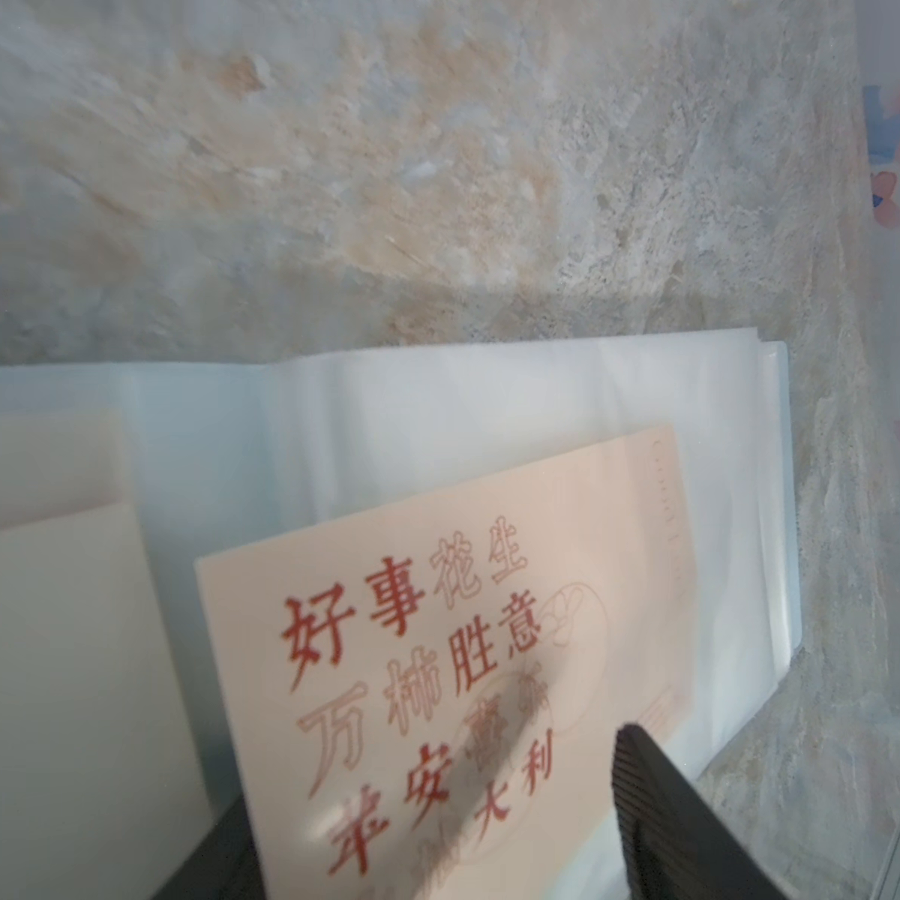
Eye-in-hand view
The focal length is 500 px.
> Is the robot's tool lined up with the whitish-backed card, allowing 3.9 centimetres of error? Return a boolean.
true
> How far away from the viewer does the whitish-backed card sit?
Maybe 9.4 centimetres.
